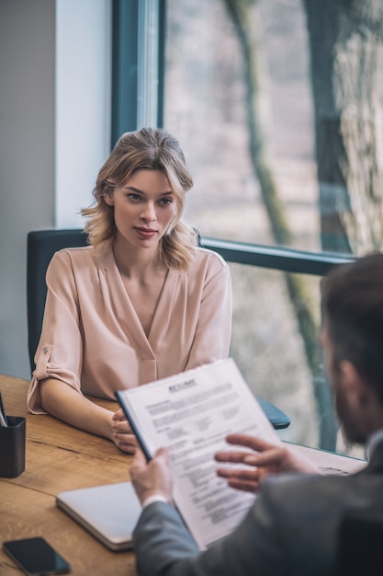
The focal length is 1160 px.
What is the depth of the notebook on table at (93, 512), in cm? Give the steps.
Endpoints: (56, 505), (140, 505)
True size: about 12.6 cm
Size in the image = 140 - 56 = 84 px
Distance = focal length * true size / size in the image = 1160 * 12.6 / 84 = 174.0 cm
